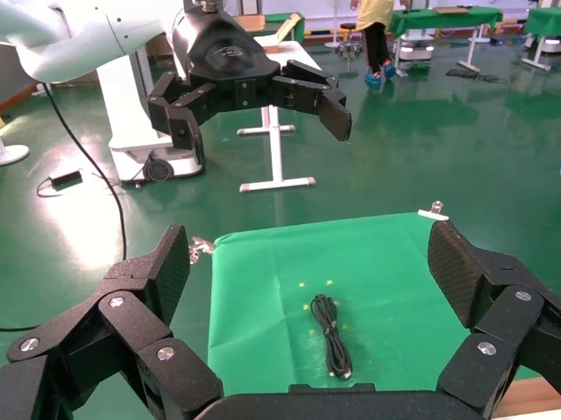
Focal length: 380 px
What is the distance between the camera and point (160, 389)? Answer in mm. The camera is 76 mm from point (160, 389).
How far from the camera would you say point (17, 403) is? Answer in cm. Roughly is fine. Estimated at 7 cm.
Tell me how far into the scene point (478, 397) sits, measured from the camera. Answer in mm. 68 mm or so.
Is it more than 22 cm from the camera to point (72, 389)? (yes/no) no
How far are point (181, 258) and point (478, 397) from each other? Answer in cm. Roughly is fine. 10 cm
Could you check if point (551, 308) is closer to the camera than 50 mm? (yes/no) no
